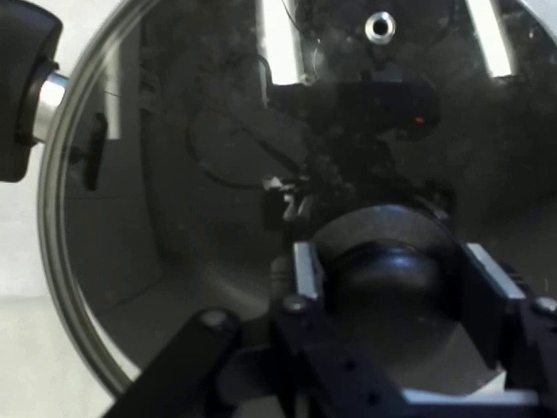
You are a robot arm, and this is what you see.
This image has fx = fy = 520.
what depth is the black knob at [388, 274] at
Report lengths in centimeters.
The camera is 14.9cm from the black knob at [388, 274].
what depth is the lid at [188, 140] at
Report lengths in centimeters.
The camera is 20.1cm from the lid at [188, 140].
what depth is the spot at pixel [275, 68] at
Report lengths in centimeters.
The camera is 19.1cm from the spot at pixel [275, 68].
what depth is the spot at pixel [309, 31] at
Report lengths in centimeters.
The camera is 18.7cm from the spot at pixel [309, 31].
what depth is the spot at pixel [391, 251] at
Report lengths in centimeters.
The camera is 15.2cm from the spot at pixel [391, 251].
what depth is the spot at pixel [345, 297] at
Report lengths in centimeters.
The camera is 15.1cm from the spot at pixel [345, 297].
